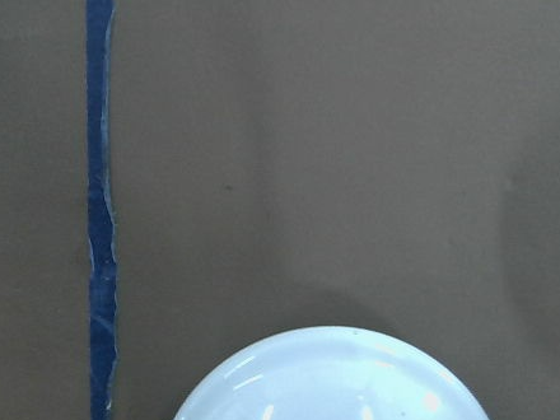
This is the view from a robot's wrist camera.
what depth is point (558,122) at
~20.0cm
Can you tell how far the lid at (332,411) is from the camera?
~18.5cm
how far away is point (82,85) from the camera in this shot
~20.4cm
Compute the depth of point (200,27) in camera coordinates.
~20.2cm
Give the depth of point (96,350) relative to the camera.
~20.7cm
